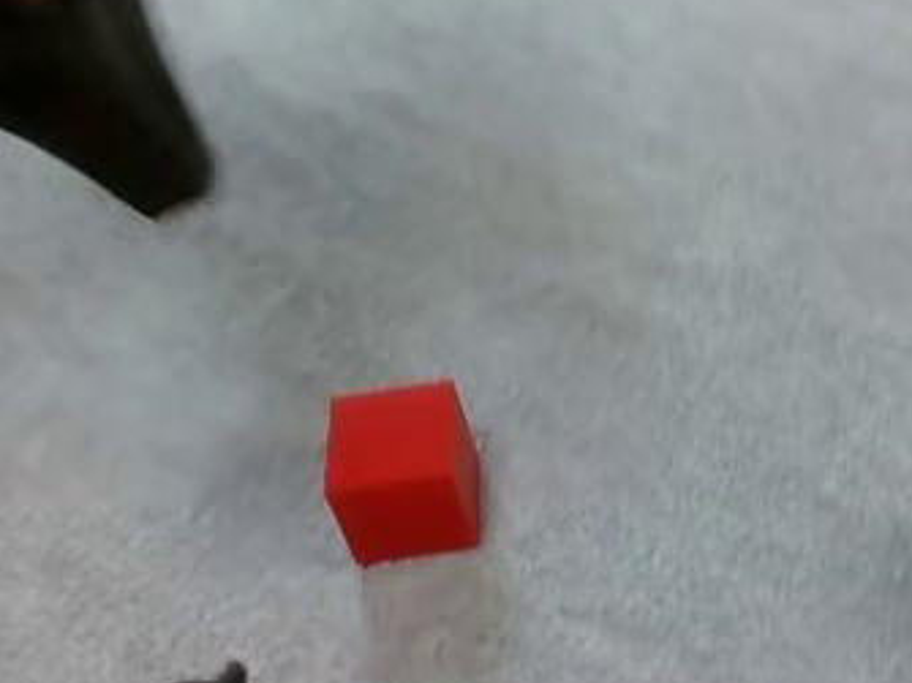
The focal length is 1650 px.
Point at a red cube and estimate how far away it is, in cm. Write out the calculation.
Position in the image: (398, 463)
Edges: (390, 391), (413, 555)
Size in pixels = sqrt((413 - 390)^2 + (555 - 391)^2) = 166 px
Real size: about 5.2 cm
Distance = focal length * real size / size in pixels = 1650 * 5.2 / 166 = 51.7 cm
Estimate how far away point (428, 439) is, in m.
0.503
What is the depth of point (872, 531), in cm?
50.3
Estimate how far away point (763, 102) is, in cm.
65.3
